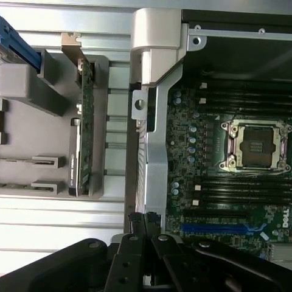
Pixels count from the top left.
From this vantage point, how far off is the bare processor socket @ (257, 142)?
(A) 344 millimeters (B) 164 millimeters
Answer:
(A) 344 millimeters
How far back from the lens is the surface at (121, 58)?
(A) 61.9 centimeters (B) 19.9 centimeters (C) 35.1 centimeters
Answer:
(C) 35.1 centimeters
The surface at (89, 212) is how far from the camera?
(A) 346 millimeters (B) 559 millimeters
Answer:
(A) 346 millimeters
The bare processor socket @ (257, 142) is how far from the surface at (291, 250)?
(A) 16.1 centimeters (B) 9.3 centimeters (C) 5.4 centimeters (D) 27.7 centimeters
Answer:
(A) 16.1 centimeters
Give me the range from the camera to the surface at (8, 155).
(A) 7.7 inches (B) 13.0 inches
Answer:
(B) 13.0 inches
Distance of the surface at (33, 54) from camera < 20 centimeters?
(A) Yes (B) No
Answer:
(B) No
